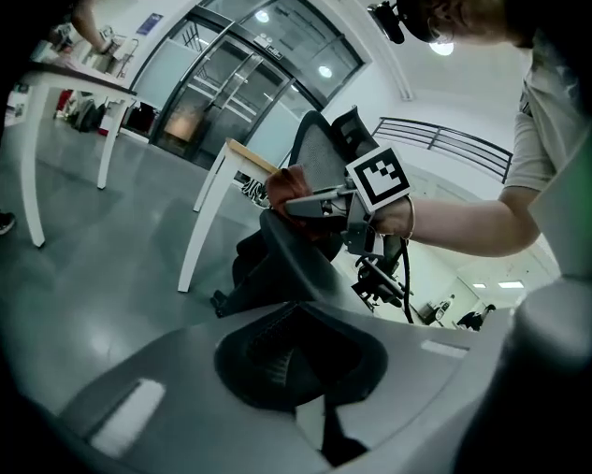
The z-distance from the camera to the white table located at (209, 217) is 45 cm.
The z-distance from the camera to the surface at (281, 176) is 22 cm.
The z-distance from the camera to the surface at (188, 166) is 181 cm.
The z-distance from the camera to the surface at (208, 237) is 103 cm.
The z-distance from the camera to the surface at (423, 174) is 190 cm.
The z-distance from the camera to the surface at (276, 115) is 215 cm.
